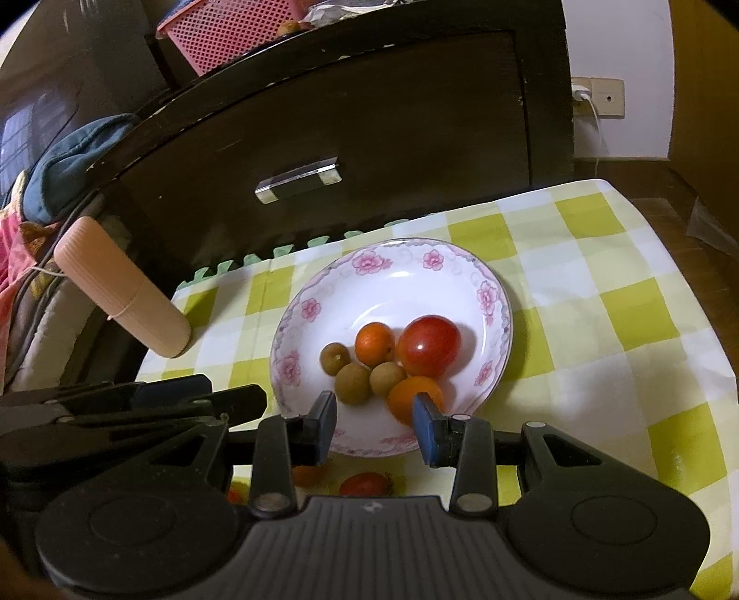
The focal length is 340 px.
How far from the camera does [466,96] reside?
24.1cm

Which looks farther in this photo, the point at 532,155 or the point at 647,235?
the point at 532,155

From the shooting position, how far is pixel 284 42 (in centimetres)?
20.8

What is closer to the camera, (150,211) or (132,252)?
(150,211)

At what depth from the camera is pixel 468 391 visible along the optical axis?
0.695ft

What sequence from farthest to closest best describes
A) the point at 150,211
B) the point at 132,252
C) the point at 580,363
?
the point at 132,252, the point at 150,211, the point at 580,363

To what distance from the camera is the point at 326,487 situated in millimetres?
223

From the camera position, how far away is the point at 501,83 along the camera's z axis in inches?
8.89

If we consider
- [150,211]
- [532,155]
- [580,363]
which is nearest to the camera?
[580,363]

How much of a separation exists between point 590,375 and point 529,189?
7.99 inches

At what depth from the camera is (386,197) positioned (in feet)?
1.10

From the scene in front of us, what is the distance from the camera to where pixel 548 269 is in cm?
25.9

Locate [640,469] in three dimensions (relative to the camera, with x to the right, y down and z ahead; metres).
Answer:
(0.169, 0.094, 0.153)

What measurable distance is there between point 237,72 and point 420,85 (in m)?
0.16

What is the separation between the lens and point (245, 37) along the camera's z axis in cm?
36.2

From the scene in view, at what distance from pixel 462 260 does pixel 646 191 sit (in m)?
0.78

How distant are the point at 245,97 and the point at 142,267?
305mm

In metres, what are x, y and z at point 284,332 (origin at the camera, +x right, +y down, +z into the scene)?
(-0.073, 0.010, 0.278)

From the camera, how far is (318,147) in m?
0.29

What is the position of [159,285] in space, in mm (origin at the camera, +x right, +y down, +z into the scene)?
(-318, -53, 441)

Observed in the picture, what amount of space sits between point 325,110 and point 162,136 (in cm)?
18.0

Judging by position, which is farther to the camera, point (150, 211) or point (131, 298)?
point (150, 211)

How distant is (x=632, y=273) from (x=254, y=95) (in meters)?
0.36
